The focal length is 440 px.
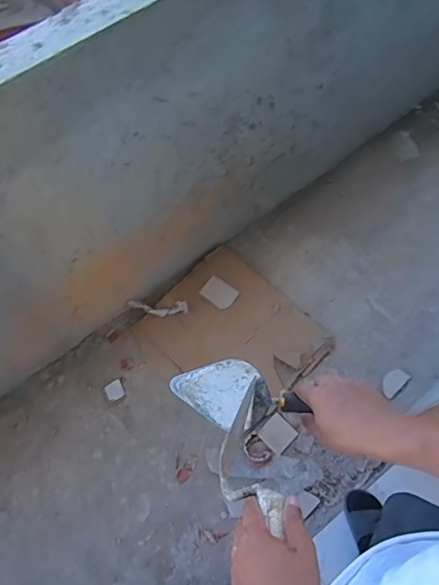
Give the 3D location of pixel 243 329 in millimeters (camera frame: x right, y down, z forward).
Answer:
(81, 129, 1535)

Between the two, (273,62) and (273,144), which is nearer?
(273,62)

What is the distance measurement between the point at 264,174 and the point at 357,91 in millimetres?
457

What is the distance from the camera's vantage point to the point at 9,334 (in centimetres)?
136.1

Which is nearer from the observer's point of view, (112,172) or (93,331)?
(112,172)

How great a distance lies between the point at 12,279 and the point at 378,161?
59.97 inches

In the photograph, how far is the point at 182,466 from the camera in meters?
1.466

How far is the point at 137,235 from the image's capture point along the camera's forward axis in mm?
1374

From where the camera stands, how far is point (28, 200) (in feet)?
3.378

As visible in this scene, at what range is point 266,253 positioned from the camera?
1696mm

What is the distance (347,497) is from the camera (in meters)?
1.265

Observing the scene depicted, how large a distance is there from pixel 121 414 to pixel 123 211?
70.6 cm

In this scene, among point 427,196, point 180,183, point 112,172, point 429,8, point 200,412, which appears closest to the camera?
point 200,412

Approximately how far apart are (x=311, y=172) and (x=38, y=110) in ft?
3.842

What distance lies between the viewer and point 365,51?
1.468 m

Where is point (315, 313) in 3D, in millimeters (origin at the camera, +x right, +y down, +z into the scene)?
(355, 80, 1644)

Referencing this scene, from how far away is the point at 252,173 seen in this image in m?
1.525

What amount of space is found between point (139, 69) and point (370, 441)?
2.803ft

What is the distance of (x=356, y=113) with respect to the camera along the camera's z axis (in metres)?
1.717

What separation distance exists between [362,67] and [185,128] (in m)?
0.759

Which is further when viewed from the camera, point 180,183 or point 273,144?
point 273,144

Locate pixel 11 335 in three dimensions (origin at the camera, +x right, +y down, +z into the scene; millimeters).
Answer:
(-642, 132, 1371)

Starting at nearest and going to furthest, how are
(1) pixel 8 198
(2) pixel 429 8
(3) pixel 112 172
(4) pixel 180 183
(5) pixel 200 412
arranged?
1. (5) pixel 200 412
2. (1) pixel 8 198
3. (3) pixel 112 172
4. (4) pixel 180 183
5. (2) pixel 429 8
